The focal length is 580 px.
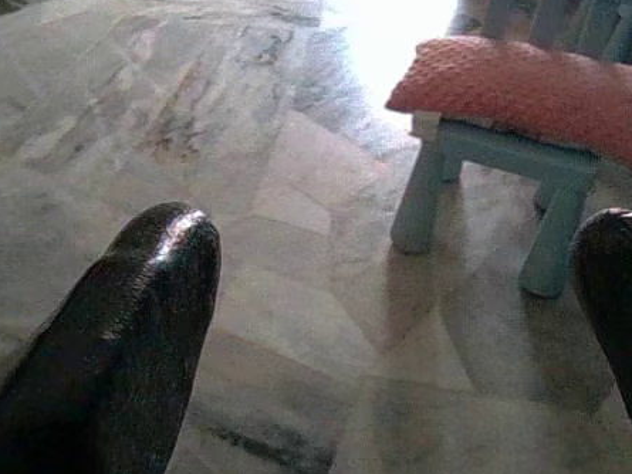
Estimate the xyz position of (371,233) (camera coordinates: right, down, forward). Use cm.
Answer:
(11.8, -0.8, 122.3)

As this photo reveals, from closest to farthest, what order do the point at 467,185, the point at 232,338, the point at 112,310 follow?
1. the point at 112,310
2. the point at 232,338
3. the point at 467,185

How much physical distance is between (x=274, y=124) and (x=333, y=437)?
85.4 cm

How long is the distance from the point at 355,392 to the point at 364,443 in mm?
84

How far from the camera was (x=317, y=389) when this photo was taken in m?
0.963

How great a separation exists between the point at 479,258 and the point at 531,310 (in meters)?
0.150

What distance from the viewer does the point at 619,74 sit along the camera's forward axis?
3.193 ft

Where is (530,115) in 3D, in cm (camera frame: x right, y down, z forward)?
(34.9, -19.8, 91.5)

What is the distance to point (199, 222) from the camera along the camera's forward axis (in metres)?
0.101

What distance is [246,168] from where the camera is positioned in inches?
53.97

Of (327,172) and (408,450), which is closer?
(408,450)

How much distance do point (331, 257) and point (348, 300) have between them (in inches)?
4.39

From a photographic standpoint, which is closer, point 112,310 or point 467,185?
point 112,310

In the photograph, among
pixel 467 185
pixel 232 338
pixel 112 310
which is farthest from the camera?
pixel 467 185

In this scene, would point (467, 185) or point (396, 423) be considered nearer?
point (396, 423)

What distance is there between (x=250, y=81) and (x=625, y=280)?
5.406 feet

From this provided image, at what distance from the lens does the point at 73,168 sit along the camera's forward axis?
4.458 feet

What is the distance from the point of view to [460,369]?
3.253ft

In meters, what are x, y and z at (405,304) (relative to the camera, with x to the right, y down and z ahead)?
(0.168, 0.125, 1.089)

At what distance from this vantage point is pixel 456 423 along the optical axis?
92.6 cm

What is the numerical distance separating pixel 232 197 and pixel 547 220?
66.1 cm

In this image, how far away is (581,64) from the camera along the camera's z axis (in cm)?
99.0

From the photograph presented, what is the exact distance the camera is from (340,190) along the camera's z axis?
1318 mm
